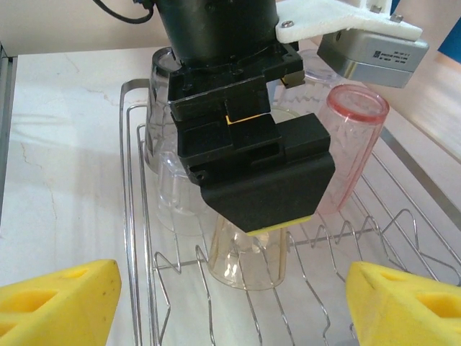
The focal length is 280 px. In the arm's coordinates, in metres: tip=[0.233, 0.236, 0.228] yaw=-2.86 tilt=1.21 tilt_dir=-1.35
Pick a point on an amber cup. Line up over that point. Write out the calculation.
Amber cup: pixel (249, 256)
Where the gripper would land: below the image
Error right in the image ~ 0.036 m
Error up in the image ~ 0.074 m
Image right, in the arm's axes = (cos(yaw), sin(yaw)) = (cos(-2.86), sin(-2.86)) = (-0.961, -0.278)
Image up, in the arm's axes = (-sin(yaw), cos(yaw)) = (0.278, -0.961)
Move = error right * image right + error up * image up = 0.036 * (-0.961, -0.278) + 0.074 * (0.278, -0.961) = (-0.014, -0.081) m
New position = tip + move = (0.233, 0.236) + (-0.014, -0.081) = (0.219, 0.155) m
Length of the move = sqrt((-0.014)**2 + (-0.081)**2) = 0.082 m
Lined up before moving (within 0.02 m)? 0.082 >= 0.02, so no
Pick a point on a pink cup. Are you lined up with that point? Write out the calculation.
Pink cup: pixel (348, 144)
Where the gripper would land: below the image
Error right in the image ~ 0.134 m
Error up in the image ~ 0.179 m
Image right, in the arm's axes = (cos(yaw), sin(yaw)) = (cos(-2.86), sin(-2.86)) = (-0.961, -0.278)
Image up, in the arm's axes = (-sin(yaw), cos(yaw)) = (0.278, -0.961)
Move = error right * image right + error up * image up = 0.134 * (-0.961, -0.278) + 0.179 * (0.278, -0.961) = (-0.079, -0.209) m
New position = tip + move = (0.233, 0.236) + (-0.079, -0.209) = (0.154, 0.027) m
Length of the move = sqrt((-0.079)**2 + (-0.209)**2) = 0.223 m
Lined up (within 0.02 m)? 0.223 >= 0.02, so no
